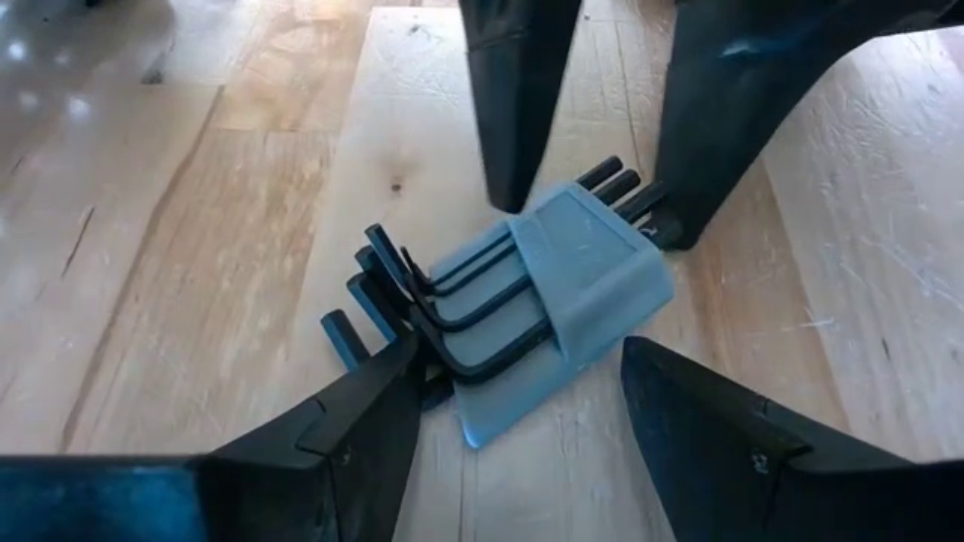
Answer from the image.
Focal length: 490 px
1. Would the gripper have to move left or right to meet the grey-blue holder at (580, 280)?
Going by the photo, right.
